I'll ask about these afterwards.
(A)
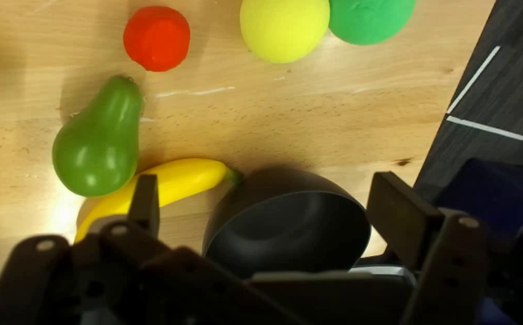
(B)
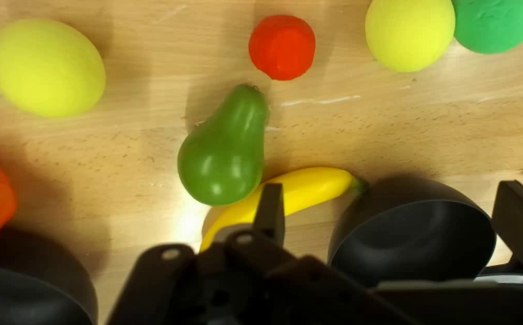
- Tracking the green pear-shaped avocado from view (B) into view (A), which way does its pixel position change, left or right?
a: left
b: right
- a
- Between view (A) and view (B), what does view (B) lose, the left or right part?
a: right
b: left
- a
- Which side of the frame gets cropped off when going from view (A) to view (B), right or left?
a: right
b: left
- a
